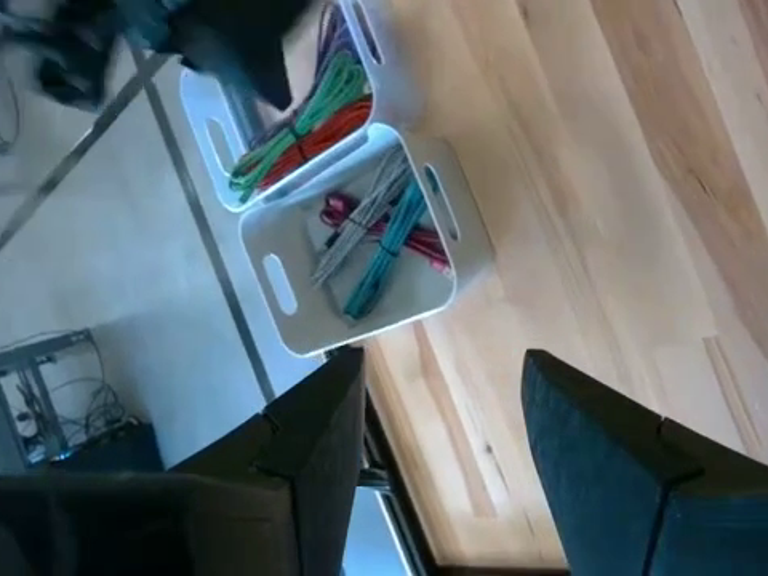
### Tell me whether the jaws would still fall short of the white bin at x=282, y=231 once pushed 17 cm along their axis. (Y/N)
Y

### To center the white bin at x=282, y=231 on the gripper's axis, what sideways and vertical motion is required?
left: 12.6 cm and down: 5.8 cm

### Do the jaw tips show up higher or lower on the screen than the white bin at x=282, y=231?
lower

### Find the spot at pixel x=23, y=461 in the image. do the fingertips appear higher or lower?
higher

